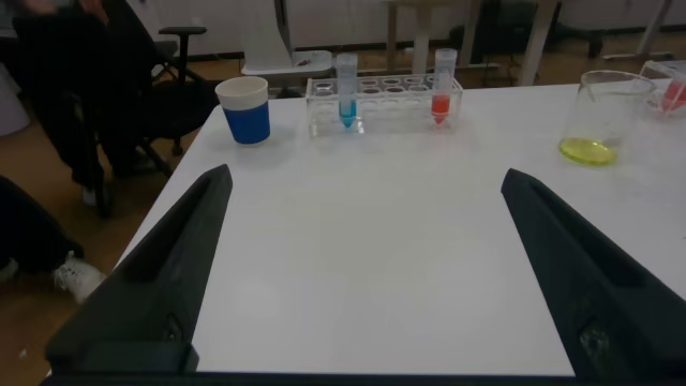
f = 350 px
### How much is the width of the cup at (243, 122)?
6.3 cm

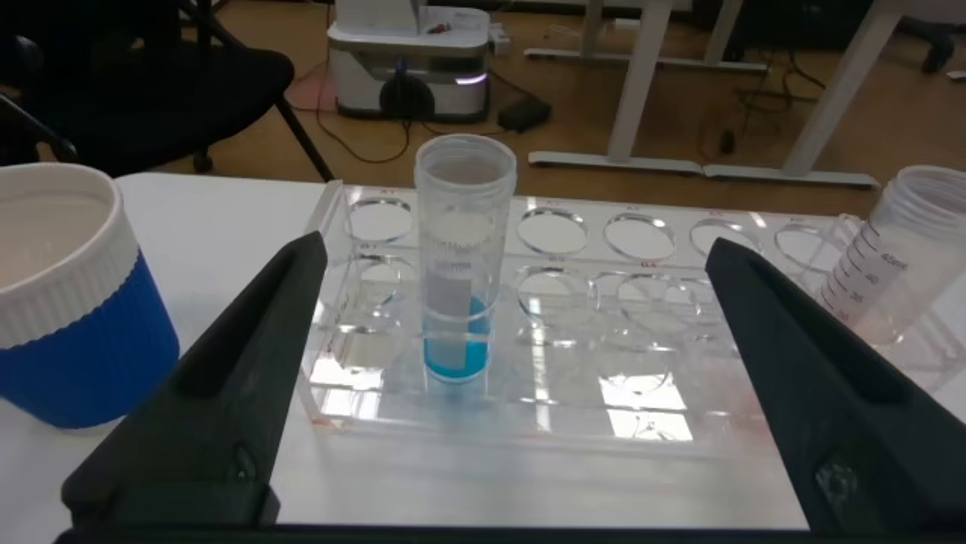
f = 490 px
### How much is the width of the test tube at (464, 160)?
2.7 cm

